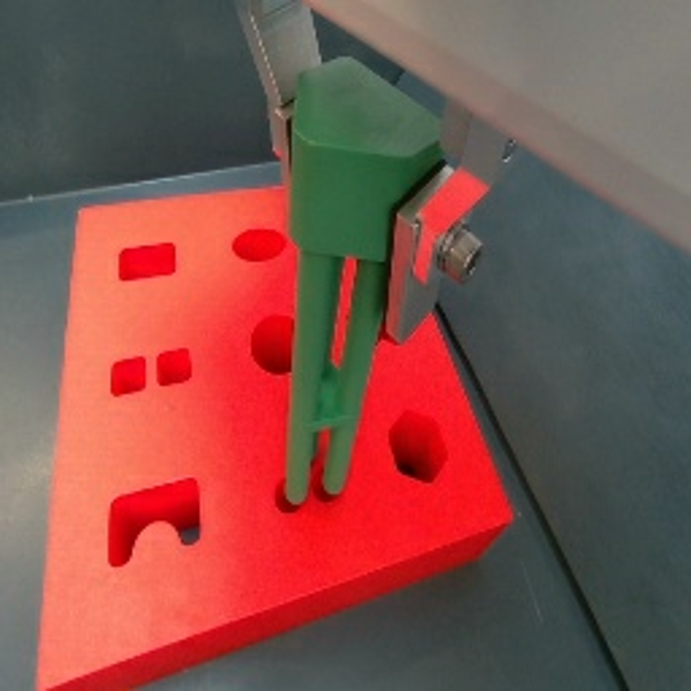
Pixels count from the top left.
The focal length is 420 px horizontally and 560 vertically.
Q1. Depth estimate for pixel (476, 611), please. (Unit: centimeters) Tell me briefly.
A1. The camera sees pixel (476, 611) at a depth of 25.2 cm.

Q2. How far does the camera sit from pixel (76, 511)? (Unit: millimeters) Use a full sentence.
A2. In this image, the depth of pixel (76, 511) is roughly 200 mm.

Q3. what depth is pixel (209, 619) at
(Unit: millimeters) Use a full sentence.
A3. Relative to the camera, pixel (209, 619) sits at a depth of 186 mm.

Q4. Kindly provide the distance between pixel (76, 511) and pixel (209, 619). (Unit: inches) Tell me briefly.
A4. The distance from pixel (76, 511) to pixel (209, 619) is 3.0 in.

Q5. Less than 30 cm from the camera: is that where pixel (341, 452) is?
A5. yes

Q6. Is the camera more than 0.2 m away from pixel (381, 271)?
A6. no

